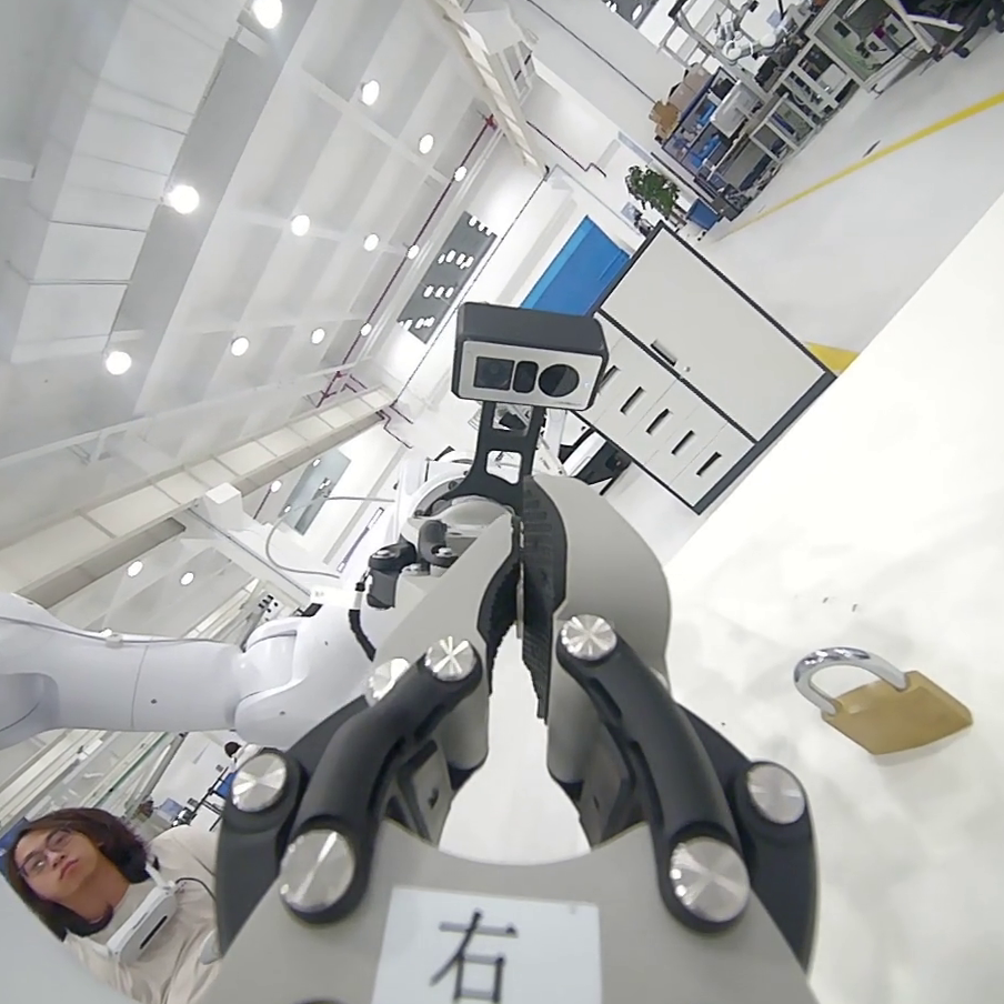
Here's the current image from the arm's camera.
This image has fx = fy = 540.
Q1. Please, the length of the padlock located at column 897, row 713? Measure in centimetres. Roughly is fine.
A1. 6 centimetres

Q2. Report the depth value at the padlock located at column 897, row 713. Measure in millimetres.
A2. 203 millimetres

